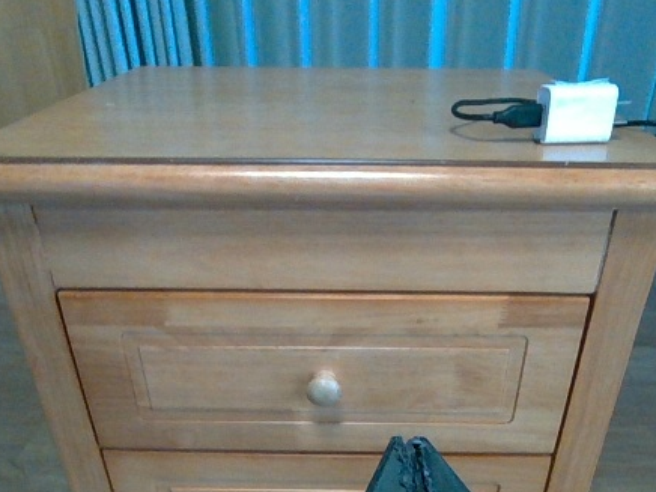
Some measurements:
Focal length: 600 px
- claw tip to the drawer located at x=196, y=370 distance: 14.7 inches
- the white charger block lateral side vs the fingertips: right
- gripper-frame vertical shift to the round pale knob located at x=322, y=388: 7.8 inches down
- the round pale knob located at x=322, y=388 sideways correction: 1.0 inches to the left
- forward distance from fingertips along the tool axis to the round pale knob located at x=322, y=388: 11.0 inches
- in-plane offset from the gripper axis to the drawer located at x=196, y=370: 4.8 inches to the left, then 7.6 inches down
